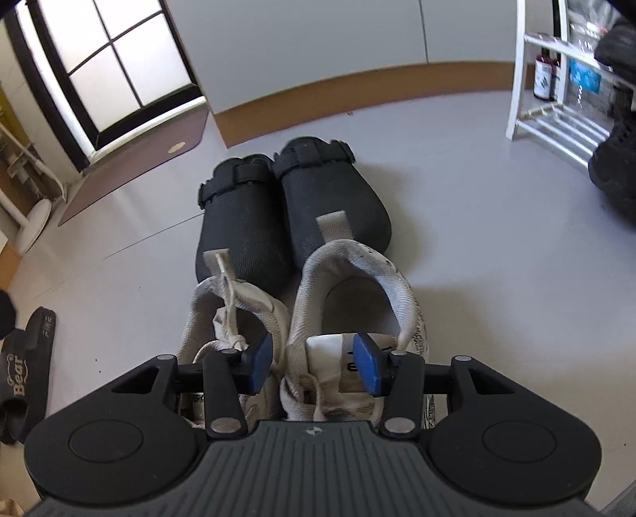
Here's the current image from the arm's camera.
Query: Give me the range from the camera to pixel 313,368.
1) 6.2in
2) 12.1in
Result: 1
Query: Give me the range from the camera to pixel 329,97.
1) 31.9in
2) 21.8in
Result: 2
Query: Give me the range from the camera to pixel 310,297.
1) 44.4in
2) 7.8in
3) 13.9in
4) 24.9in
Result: 2
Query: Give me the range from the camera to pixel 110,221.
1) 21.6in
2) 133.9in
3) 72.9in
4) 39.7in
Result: 1
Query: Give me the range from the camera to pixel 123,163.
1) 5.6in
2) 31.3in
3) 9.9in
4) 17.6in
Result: 2
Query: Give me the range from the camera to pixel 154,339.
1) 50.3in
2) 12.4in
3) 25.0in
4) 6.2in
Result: 2
